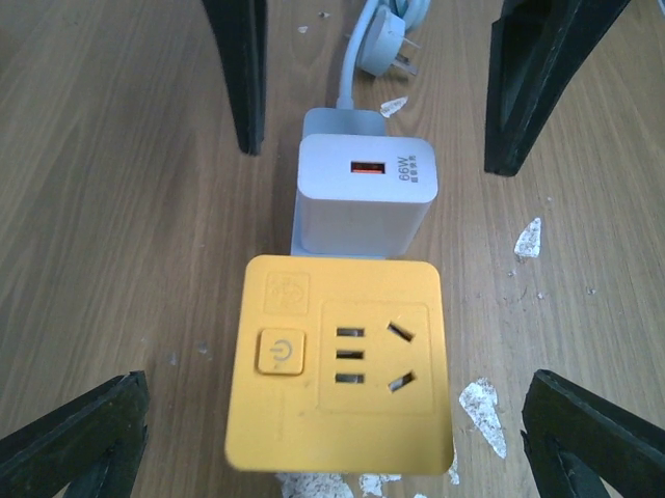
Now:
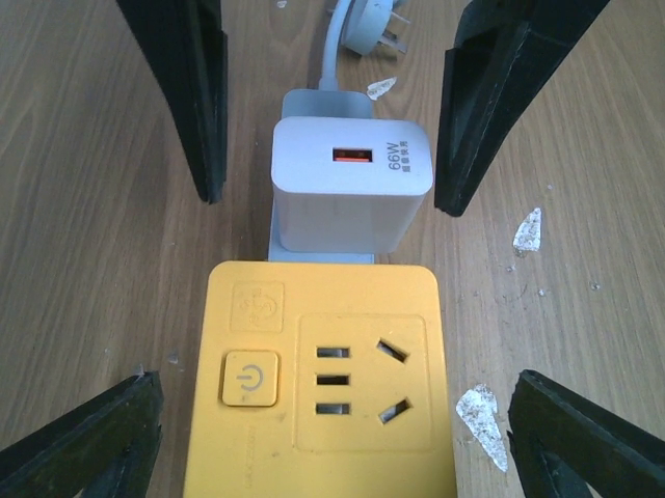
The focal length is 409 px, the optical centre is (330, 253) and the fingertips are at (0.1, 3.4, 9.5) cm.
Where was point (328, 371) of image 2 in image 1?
[346, 347]
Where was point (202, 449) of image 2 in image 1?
[240, 408]
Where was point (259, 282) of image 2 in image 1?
[288, 273]
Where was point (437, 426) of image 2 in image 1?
[438, 395]
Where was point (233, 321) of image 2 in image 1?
[266, 304]
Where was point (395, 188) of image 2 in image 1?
[405, 196]
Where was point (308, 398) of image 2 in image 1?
[329, 369]
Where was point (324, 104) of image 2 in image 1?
[342, 121]
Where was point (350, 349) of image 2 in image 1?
[365, 329]
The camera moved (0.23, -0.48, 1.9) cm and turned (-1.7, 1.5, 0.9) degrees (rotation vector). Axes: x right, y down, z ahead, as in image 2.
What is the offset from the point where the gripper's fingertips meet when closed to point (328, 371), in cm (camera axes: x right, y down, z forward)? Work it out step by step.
Same point in image 1: (346, 347)
Lens distortion: small
Without the rotation = (346, 347) rotated by (1.7, -1.5, -0.9) degrees = (337, 334)
Parallax in y = 334 - 371 = -37 px
Pixels from centre = 334 - 253 = 81 px
Depth = (focal length * move down - pixels from centre * move ahead) / parallax = (409 * (-0.48) - 81 * 1.9) / (-37) = (-196.32 - 153.9) / (-37) = -350.22 / (-37) = 9.5 cm
Right of the camera = (x - centre x) * depth / focal length = (328 - 330) * 9.5 / 409 = 0.0 cm
Down from the camera = (y - centre y) * depth / focal length = (371 - 253) * 9.5 / 409 = 2.7 cm
Offset = (right, down, depth) - fingertips = (0.0, 2.7, 9.5) - (0.1, 3.4, 9.5) = (-0.1, -0.7, 0.0) cm
Would closing now pinch that exact spot? yes
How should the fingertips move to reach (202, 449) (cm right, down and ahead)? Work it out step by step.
Same point in image 1: (240, 408)
Lens distortion: small
Without the rotation = (240, 408) rotated by (1.7, -1.5, -0.9) degrees = (232, 397)
Parallax in y = 397 - 449 = -52 px
Pixels from centre = 397 - 253 = 144 px
Depth = (focal length * move down - pixels from centre * move ahead) / parallax = (409 * (-0.48) - 144 * 1.9) / (-52) = (-196.32 - 273.6) / (-52) = -469.92 / (-52) = 9.0 cm
Right of the camera = (x - centre x) * depth / focal length = (202 - 330) * 9.0 / 409 = -2.8 cm
Down from the camera = (y - centre y) * depth / focal length = (449 - 253) * 9.0 / 409 = 4.3 cm
Offset = (right, down, depth) - fingertips = (-2.8, 4.3, 9.0) - (0.1, 3.4, 9.5) = (-2.9, 0.9, -0.5) cm
Would closing now pinch that exact spot? maybe
